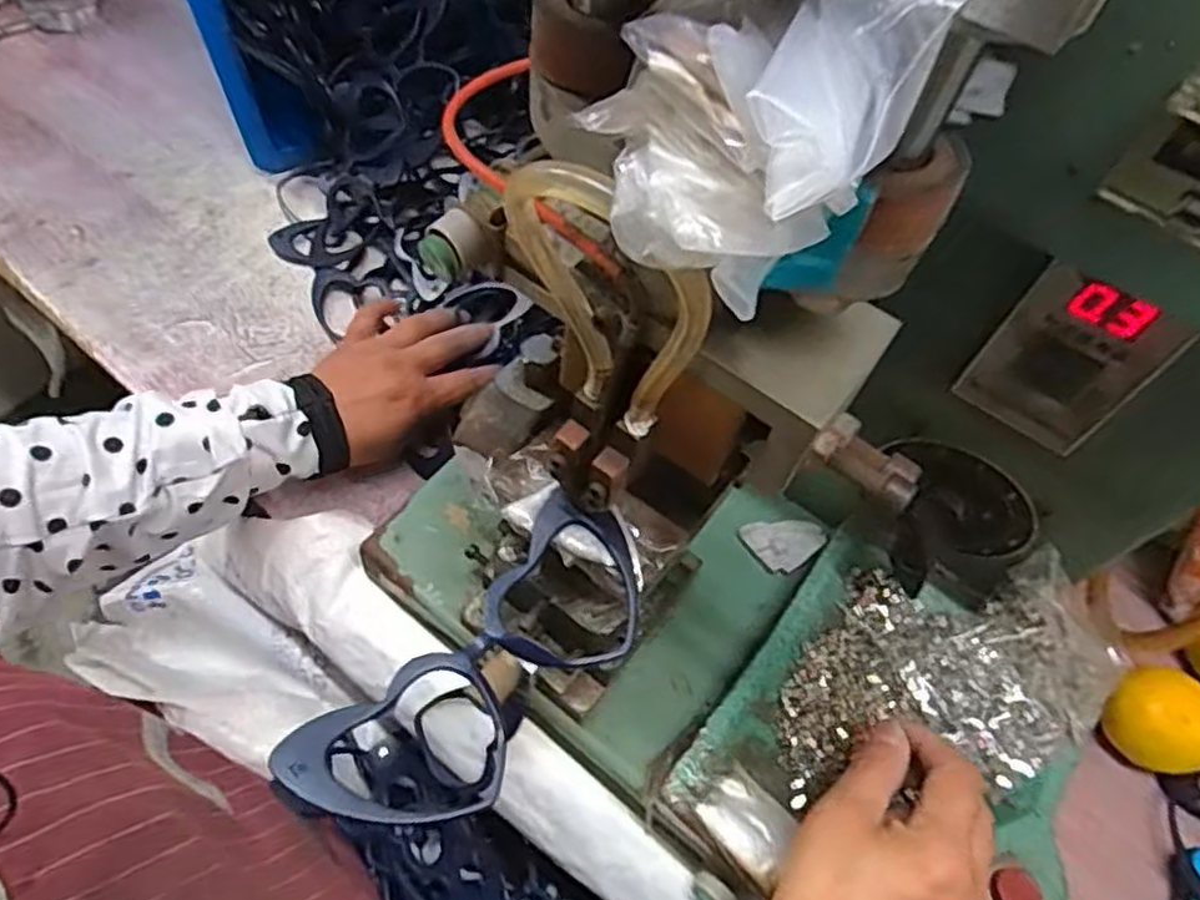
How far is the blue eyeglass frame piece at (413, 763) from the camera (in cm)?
28.9
